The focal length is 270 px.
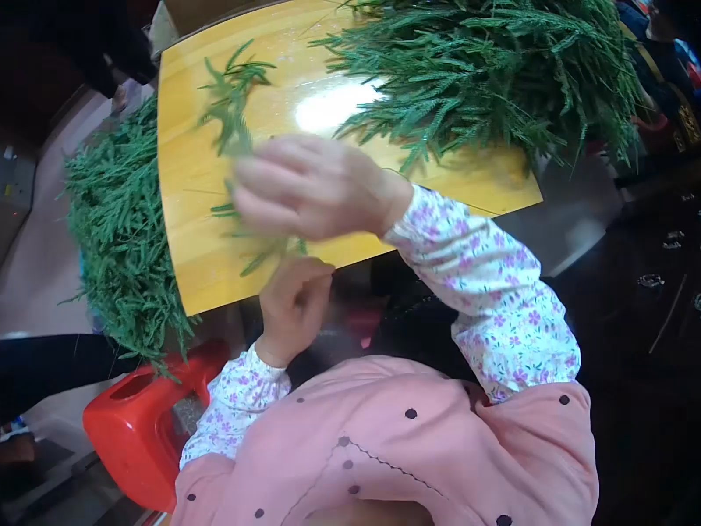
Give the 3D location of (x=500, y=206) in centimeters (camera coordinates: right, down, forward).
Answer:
(23.1, -8.8, 36.4)

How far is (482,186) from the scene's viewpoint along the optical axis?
0.36m

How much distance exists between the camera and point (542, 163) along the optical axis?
2.835 feet

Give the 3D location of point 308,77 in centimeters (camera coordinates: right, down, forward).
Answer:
(-6.4, -29.9, 35.7)

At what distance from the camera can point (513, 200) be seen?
36.6 centimetres

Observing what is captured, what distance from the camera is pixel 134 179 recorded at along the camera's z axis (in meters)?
0.43

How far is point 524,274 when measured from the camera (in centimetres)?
22.6

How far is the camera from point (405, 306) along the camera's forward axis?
1.420 feet

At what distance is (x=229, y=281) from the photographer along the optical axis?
34.0 cm

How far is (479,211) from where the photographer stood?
36.3cm

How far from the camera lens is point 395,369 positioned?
33.4cm

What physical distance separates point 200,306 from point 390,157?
345 mm

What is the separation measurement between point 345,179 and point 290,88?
29.5cm

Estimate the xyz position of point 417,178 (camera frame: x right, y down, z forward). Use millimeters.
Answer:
(95, -119, 361)
